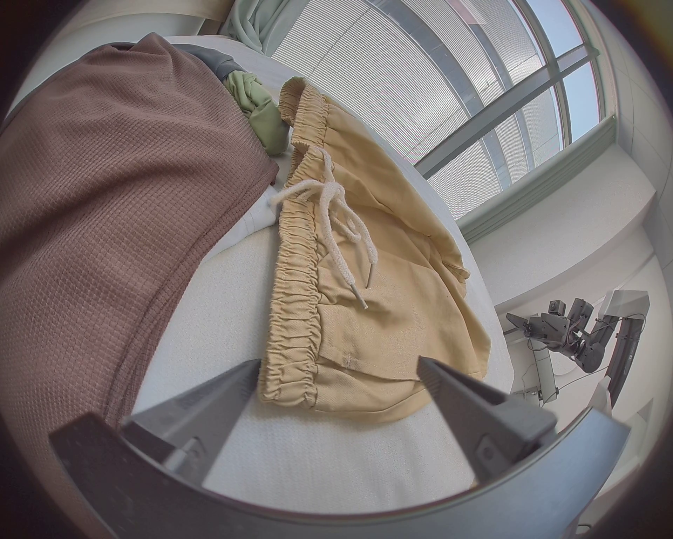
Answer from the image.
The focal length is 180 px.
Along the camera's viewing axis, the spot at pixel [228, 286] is 9.3 centimeters out.
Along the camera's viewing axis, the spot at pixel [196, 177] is 7.2 centimeters out.
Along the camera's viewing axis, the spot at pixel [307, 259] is 12.1 centimeters out.
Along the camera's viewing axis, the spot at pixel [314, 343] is 9.8 centimeters out.
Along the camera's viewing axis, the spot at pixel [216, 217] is 8.0 centimeters out.
